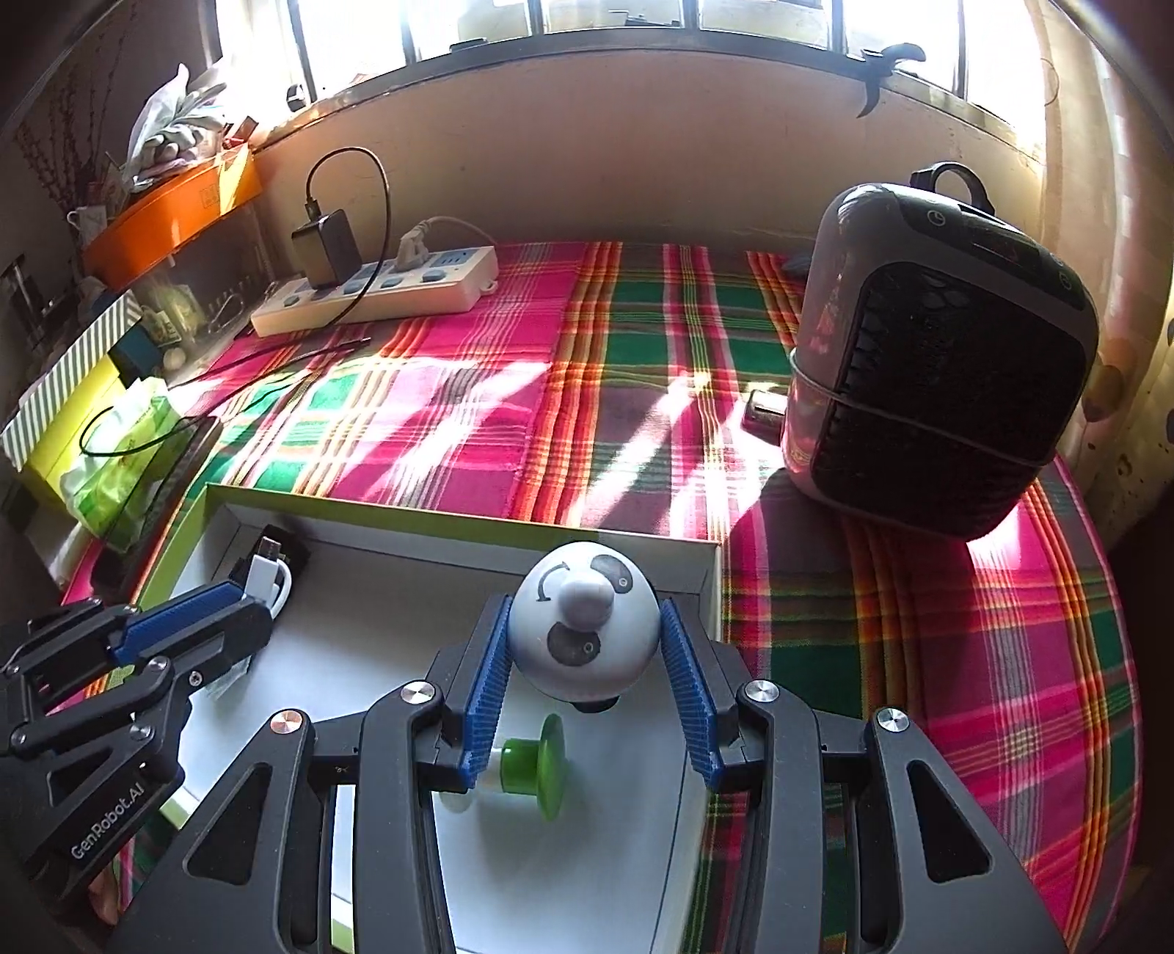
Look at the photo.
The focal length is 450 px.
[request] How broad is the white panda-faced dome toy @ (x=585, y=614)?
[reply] Roughly 0.038 m.
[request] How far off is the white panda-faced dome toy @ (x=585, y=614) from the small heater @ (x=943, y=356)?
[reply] Roughly 0.129 m.
